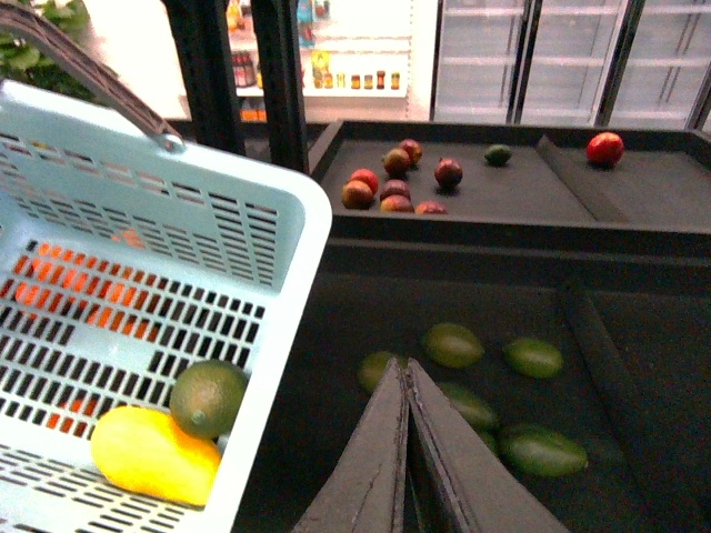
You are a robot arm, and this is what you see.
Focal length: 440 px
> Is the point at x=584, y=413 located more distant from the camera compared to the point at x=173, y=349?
Yes
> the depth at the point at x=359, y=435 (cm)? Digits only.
7.4
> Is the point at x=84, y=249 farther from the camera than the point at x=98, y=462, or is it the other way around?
point at x=84, y=249
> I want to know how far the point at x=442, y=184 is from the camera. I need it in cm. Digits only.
114.1
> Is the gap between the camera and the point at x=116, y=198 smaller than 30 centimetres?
No
